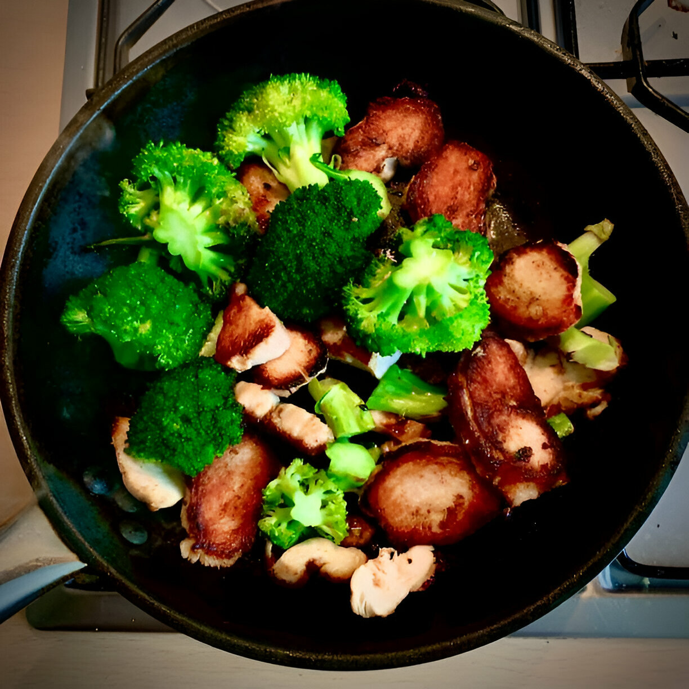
Operator: Estimate the camera's range to the broccoli stem near (x=589, y=285).
Robot: 12.3in
Operator: Camera distance of the browned meat piece near (x=504, y=422)?
Robot: 11.4in
Operator: Could you work out the distance between the surface at (x=273, y=481) and the broccoli floret near (x=190, y=210)?
Robot: 4.4in
Operator: Could you estimate how far the broccoli floret near (x=190, y=210) is from the camera?
Robot: 11.7in
Operator: Need to know the nearer one: the surface at (x=130, y=38) or the surface at (x=273, y=481).
Robot: the surface at (x=273, y=481)
Operator: What is the direct line distance between the browned meat piece near (x=504, y=422) and the broccoli stem near (x=589, y=285)?
Robot: 2.8in
Operator: Along the viewing direction, how far away is the surface at (x=279, y=426)?
Robot: 11.8in
Operator: the depth at the surface at (x=224, y=81)?
Robot: 12.2in
